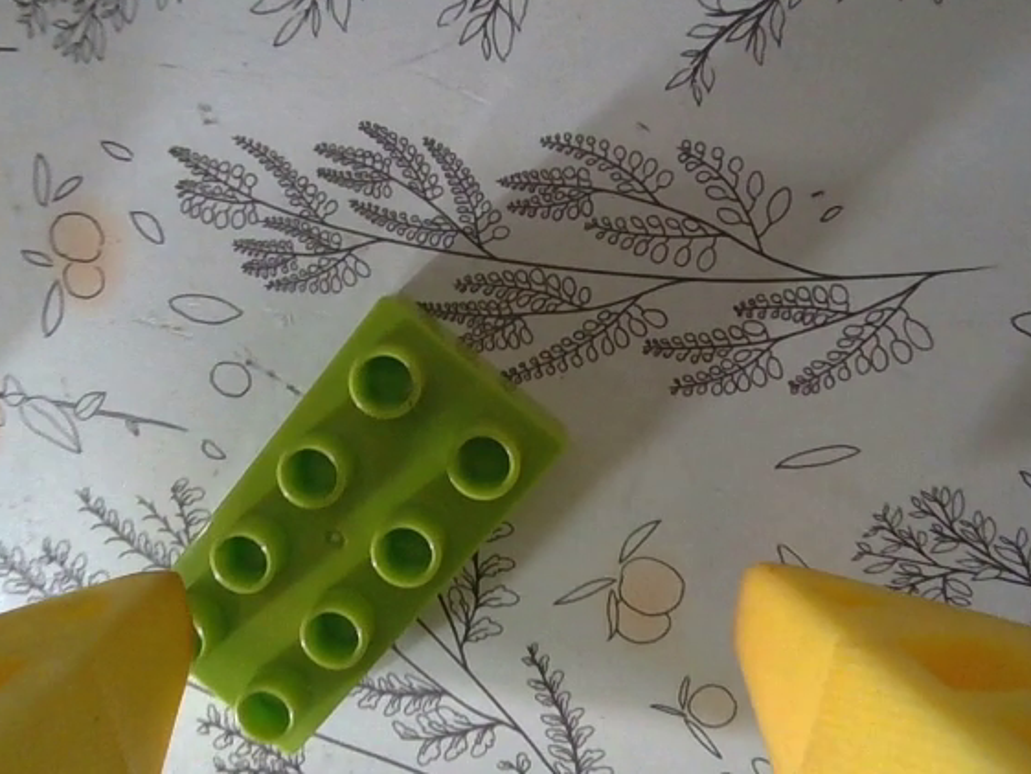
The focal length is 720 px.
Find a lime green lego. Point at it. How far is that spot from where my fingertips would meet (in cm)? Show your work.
Where the fingertips would meet: pixel (464, 605), depth ≈ 9.3 cm
Lime green lego: pixel (407, 453), depth ≈ 9.5 cm
Forward = object depth − fingertip depth = 9.5 − 9.3 = 0.2 cm
Right of the fingertips ≈ -0.8 cm
Down from the fingertips ≈ -2.0 cm
Distance = √(forward² + right² + down²) = √(0.2² + (-0.8)² + (-2.0)²) = 2.2 cm
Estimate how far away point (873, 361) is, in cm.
9.5
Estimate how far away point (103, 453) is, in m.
0.113
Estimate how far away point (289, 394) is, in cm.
10.7
